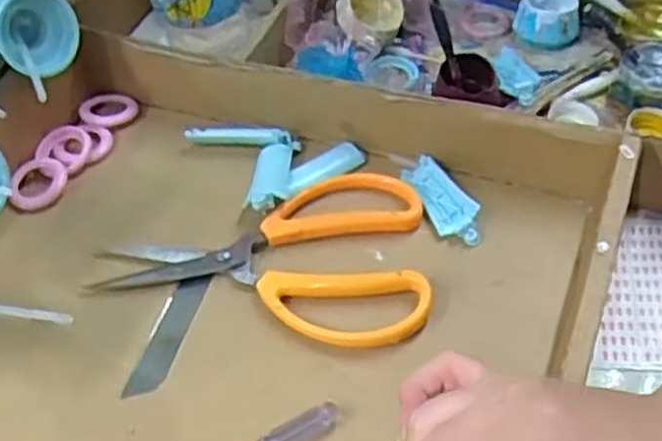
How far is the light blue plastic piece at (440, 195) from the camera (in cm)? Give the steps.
Edges: (404, 168), (478, 242)
Real span ≈ 6.3 cm
Span in pixels = √((478 − 404)² + (242 − 168)²) = 105 px
Focal length ≈ 780 px
Depth = focal length × real span ÷ span in pixels = 780 × 6.3 ÷ 105 = 46.8 cm
